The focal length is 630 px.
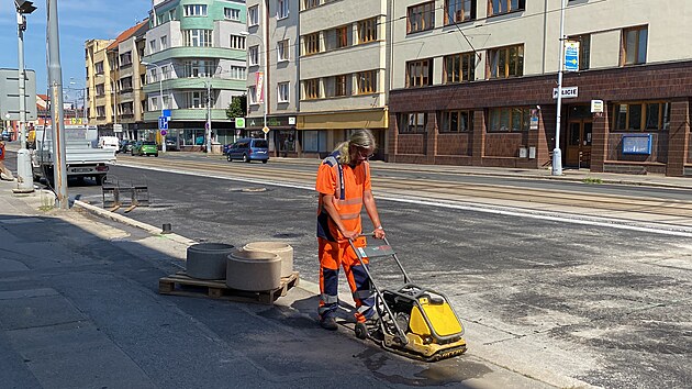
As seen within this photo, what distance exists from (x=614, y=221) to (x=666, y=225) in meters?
0.91

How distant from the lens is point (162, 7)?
7444 centimetres

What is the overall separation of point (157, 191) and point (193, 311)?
1420cm

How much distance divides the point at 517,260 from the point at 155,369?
5476mm

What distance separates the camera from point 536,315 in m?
5.95

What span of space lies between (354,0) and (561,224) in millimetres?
34842

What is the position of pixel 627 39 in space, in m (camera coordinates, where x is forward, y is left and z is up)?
(27.39, -12.24, 6.75)

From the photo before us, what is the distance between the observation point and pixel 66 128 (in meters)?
25.3

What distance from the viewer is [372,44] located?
1654 inches

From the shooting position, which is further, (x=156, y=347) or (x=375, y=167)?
(x=375, y=167)

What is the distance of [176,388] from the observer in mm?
4148

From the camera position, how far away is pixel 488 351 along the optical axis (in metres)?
4.98

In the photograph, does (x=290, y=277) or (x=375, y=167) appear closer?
(x=290, y=277)

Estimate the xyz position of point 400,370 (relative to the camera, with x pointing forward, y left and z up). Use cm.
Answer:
(454, -39, -127)

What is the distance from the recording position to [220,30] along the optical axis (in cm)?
7012

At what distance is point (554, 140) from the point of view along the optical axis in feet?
102

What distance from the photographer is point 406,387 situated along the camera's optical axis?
4.23 m

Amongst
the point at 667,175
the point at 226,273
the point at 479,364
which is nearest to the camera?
the point at 479,364

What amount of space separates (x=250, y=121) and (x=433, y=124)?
80.8 feet

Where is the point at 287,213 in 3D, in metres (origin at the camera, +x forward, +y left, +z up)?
(13.80, 1.29, -0.42)

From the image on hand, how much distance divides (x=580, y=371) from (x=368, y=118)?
38.9 metres

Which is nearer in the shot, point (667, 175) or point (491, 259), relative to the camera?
point (491, 259)

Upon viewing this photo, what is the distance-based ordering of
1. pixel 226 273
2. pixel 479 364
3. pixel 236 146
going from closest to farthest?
pixel 479 364, pixel 226 273, pixel 236 146
